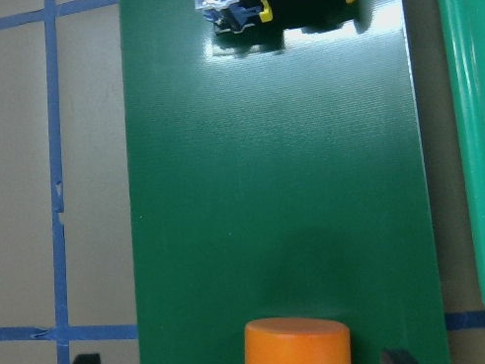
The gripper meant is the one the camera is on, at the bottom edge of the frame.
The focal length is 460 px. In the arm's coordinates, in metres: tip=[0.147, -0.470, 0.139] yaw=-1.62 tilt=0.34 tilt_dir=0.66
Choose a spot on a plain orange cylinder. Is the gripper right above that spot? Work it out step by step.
Plain orange cylinder: pixel (297, 357)
Where the gripper would land: (255, 341)
Error right in the picture ≈ 0.018 m
Error up in the picture ≈ -0.006 m
Picture right, in the arm's axes = (cos(yaw), sin(yaw)) = (cos(-1.62), sin(-1.62)) = (-0.049, -0.999)
Picture up, in the arm's axes = (-sin(yaw), cos(yaw)) = (0.999, -0.049)
Move = error right × picture right + error up × picture up = 0.018 × (-0.049, -0.999) + (-0.006) × (0.999, -0.049) = (-0.007, -0.018) m
Target = tip + move = (0.147, -0.470) + (-0.007, -0.018) = (0.140, -0.488) m
Length of the move = √((-0.007)² + (-0.018)²) = 0.019 m
Lined up (within 0.02 m)? 0.019 < 0.02, so yes
